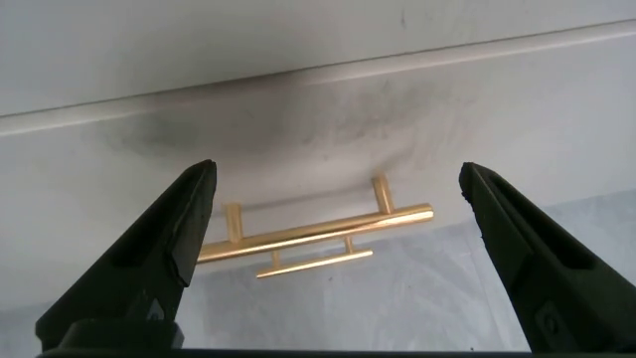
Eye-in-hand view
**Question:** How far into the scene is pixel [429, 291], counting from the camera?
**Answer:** Roughly 60.7cm

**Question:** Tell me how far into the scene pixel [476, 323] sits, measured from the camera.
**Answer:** Roughly 58.4cm

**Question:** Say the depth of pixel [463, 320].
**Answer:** Roughly 58.6cm

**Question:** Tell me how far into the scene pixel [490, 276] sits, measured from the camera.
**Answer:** Roughly 61.2cm

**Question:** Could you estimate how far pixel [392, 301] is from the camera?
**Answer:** Roughly 60.2cm

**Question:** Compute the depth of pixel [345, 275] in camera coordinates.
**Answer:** Roughly 61.5cm

